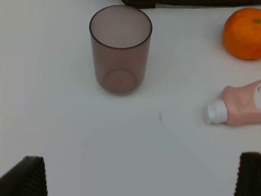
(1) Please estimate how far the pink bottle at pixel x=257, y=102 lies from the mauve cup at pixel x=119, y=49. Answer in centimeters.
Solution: 17.8 cm
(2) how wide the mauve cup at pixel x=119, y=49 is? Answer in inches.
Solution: 2.6 in
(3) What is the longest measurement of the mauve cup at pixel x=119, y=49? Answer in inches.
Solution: 4.3 in
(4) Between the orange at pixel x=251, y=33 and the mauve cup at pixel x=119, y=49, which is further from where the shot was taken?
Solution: the orange
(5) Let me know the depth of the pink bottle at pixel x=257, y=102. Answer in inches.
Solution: 15.9 in
